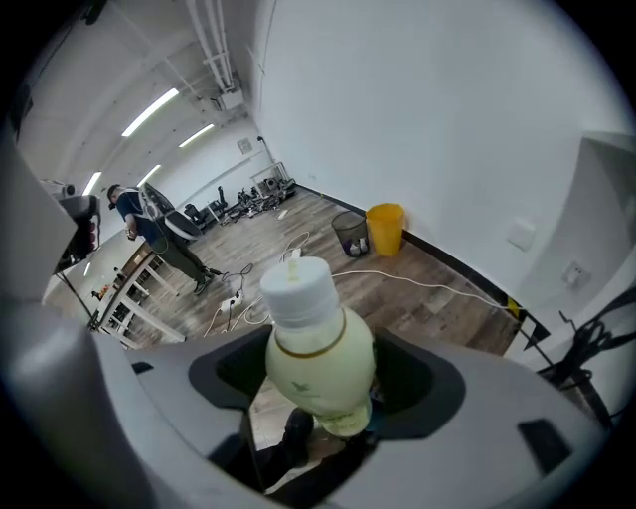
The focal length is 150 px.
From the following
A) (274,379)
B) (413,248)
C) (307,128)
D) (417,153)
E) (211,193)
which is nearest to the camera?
(274,379)

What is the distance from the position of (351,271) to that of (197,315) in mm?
1635

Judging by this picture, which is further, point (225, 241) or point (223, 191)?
point (223, 191)

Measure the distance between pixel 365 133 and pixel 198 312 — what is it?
2175mm

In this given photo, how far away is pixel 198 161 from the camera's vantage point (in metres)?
3.58

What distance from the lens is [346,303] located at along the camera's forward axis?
838mm

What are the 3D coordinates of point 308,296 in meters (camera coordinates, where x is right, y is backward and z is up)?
(-0.006, -0.065, -0.018)

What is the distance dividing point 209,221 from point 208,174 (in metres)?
1.59

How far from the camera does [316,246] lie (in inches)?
53.82

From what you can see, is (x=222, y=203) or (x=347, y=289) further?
(x=222, y=203)

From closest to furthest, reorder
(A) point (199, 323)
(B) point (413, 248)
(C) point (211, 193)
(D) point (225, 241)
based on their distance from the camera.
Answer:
(B) point (413, 248), (A) point (199, 323), (D) point (225, 241), (C) point (211, 193)

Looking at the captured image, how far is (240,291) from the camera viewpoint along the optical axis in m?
1.29

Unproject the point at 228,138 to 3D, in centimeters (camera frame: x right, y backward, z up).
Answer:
(-303.1, -368.9, 381.3)

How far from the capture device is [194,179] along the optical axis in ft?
12.40

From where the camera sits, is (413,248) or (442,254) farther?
(413,248)

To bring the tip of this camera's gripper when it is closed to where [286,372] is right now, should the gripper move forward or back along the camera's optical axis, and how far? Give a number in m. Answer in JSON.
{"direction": "back", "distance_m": 0.042}

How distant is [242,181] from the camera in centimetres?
459.6

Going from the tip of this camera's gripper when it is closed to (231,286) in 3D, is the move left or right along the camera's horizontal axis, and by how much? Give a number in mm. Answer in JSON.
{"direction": "left", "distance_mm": 932}

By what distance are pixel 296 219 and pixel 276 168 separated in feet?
10.95

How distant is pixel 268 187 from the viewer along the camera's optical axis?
176.85 inches

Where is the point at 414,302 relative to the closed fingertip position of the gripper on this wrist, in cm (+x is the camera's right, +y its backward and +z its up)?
(48.1, -57.2, -18.4)

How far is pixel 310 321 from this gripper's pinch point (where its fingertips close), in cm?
4.6

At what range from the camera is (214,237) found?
3394 millimetres

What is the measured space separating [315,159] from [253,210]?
2.22 m

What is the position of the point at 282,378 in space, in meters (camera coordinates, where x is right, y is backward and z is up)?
(-0.021, -0.066, -0.065)

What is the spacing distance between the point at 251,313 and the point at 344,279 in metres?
0.73

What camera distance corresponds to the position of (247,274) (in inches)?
57.22
